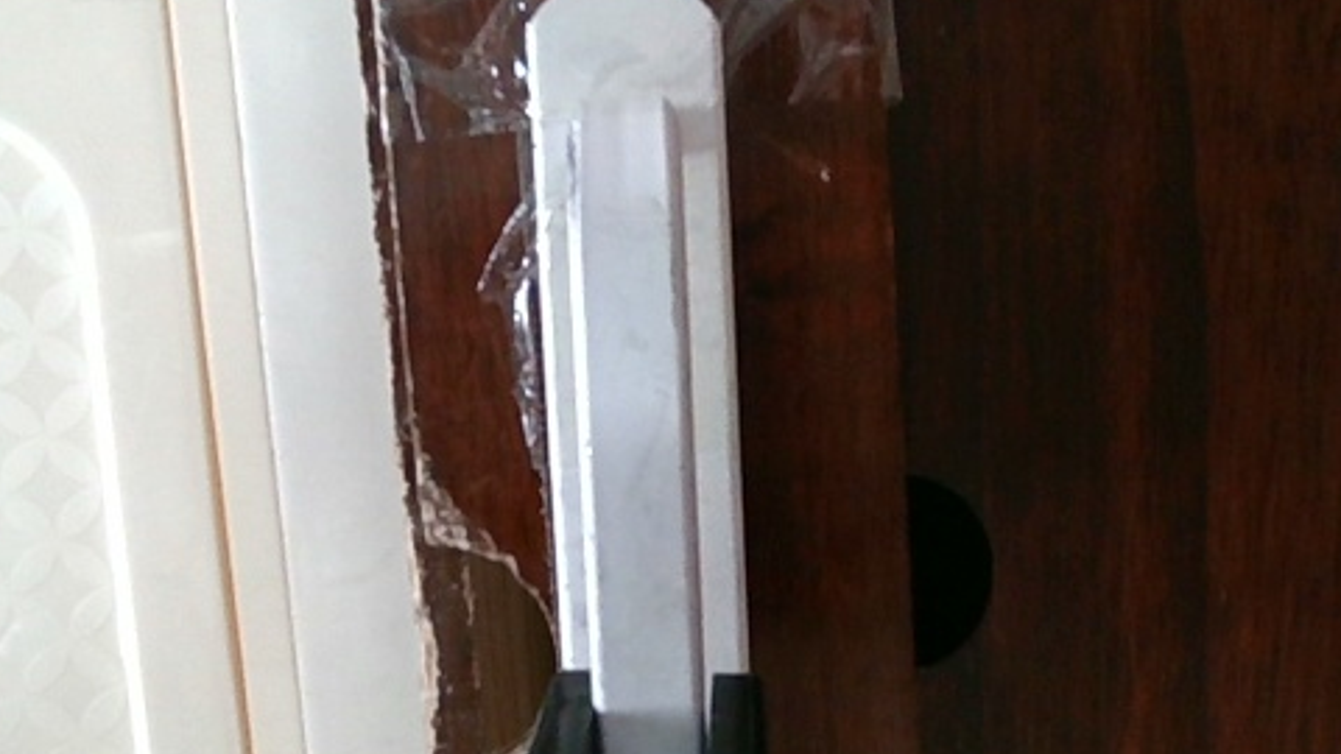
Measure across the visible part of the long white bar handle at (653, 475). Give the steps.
Physical size ~ 2.7 cm
Opposite edges: (552, 481), (739, 471)
Size in pixels = sqrt((739 - 552)**2 + (481 - 471)**2) = 187 px
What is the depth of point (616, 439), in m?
0.137
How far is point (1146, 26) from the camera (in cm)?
21.0
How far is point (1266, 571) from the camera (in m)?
0.220
